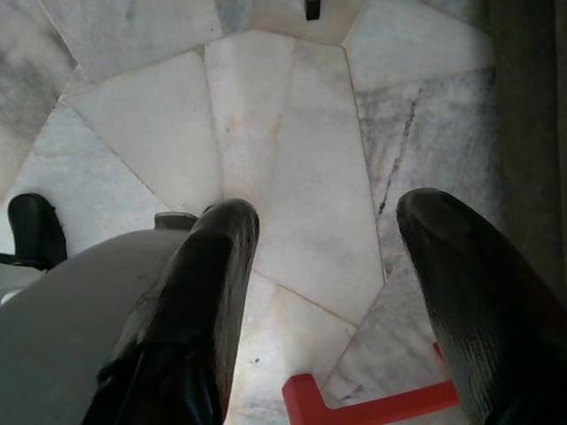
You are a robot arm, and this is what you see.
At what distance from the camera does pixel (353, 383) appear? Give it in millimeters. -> 650 millimeters
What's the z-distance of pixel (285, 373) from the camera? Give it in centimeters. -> 64.0 centimeters
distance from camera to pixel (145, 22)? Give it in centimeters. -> 56.0 centimeters
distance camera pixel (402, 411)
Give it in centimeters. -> 53.2 centimeters
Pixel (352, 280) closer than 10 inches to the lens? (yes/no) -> No
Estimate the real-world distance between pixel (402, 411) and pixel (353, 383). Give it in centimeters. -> 12.9 centimeters
